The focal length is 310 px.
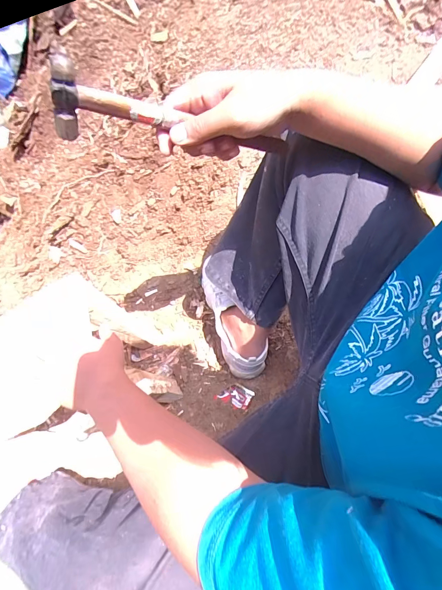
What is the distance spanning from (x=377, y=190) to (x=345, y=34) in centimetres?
70.3

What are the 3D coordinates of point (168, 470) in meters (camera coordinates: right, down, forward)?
(-0.043, 0.144, 0.256)

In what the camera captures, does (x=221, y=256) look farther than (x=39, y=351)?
No

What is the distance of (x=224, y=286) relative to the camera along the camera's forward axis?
576 millimetres

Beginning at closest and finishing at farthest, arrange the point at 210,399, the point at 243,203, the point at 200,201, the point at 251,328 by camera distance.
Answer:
the point at 243,203
the point at 251,328
the point at 210,399
the point at 200,201

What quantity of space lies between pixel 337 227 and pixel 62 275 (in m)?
0.715

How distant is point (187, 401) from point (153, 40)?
3.277ft

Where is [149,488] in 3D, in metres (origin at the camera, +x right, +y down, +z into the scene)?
(-0.058, 0.158, 0.254)

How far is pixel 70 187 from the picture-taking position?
0.838 m

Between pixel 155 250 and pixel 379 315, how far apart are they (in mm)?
584

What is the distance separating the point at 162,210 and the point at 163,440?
0.644 meters

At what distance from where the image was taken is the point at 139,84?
0.875m

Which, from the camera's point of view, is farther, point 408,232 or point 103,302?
point 103,302

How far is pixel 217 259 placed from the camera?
21.94 inches

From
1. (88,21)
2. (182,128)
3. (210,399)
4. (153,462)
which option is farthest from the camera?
(88,21)

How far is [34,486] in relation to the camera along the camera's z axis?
1.972 feet

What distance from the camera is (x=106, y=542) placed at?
14.20 inches

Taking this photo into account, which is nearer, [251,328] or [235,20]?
[251,328]

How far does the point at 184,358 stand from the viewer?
0.720m

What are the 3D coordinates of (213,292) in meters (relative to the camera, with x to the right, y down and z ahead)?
(-0.016, -0.005, 0.677)

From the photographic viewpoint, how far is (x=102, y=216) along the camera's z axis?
83.9 centimetres

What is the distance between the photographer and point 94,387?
360 millimetres

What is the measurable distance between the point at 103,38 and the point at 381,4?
80.5cm
